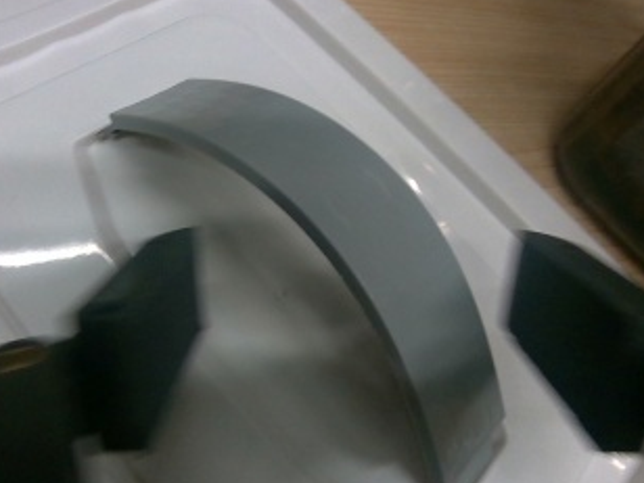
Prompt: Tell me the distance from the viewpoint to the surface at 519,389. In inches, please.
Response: 4.9 in

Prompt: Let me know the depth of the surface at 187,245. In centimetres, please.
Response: 8.4 cm

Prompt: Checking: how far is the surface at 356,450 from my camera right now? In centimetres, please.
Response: 10.9 cm

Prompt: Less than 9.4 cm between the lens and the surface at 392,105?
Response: No

